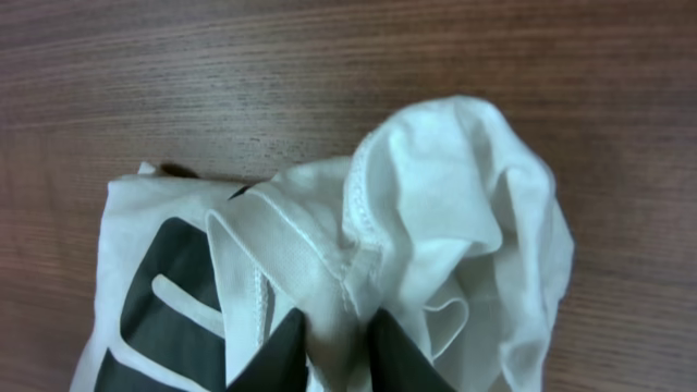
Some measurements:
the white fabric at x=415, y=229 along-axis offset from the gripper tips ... 0.01 m
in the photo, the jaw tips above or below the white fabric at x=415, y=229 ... below
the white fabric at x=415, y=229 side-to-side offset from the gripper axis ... right 0.02 m
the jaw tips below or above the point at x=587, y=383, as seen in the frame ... above
